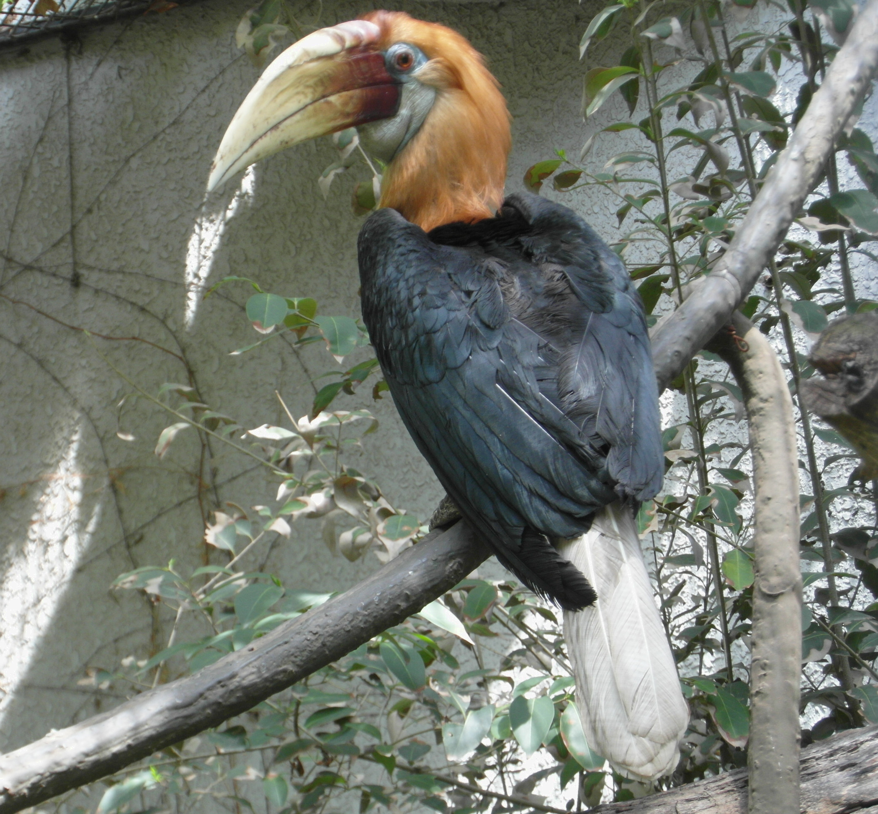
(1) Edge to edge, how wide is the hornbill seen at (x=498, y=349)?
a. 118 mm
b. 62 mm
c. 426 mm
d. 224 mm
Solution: d. 224 mm
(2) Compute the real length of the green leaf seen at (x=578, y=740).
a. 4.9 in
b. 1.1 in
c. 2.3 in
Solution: c. 2.3 in
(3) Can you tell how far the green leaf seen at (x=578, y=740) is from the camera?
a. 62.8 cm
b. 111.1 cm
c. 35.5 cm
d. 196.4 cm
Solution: b. 111.1 cm
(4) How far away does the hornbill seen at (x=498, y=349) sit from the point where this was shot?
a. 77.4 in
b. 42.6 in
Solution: b. 42.6 in
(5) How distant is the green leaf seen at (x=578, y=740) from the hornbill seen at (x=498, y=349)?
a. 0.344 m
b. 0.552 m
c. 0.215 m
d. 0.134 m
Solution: a. 0.344 m
